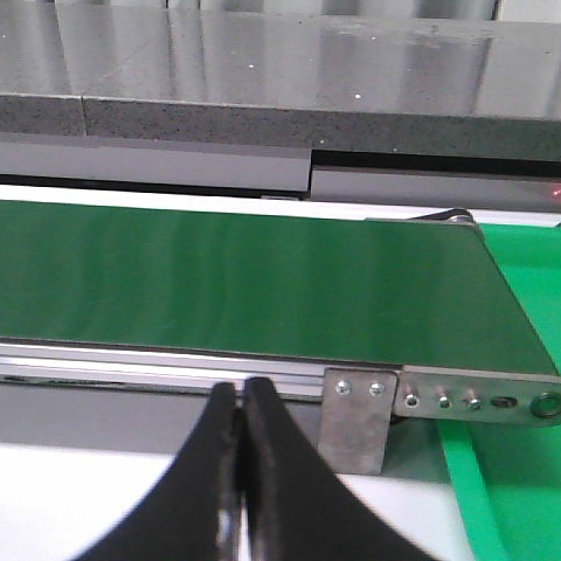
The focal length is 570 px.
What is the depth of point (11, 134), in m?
0.573
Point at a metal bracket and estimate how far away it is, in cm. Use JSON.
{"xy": [357, 396], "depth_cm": 27.5}
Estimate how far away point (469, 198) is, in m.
0.584
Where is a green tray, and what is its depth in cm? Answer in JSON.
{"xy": [534, 487], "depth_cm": 29.4}
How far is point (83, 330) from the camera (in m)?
0.286
